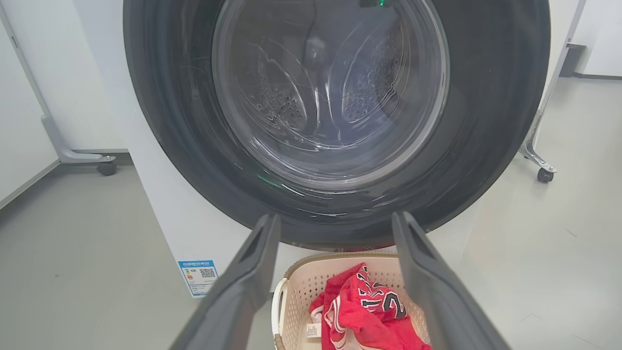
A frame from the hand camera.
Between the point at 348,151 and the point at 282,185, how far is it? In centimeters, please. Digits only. 11.6
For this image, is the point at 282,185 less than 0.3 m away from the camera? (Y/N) N
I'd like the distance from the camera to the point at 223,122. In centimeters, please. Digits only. 42.6
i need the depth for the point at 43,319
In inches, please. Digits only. 18.1
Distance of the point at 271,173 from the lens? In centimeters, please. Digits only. 45.4
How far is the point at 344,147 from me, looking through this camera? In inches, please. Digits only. 18.0
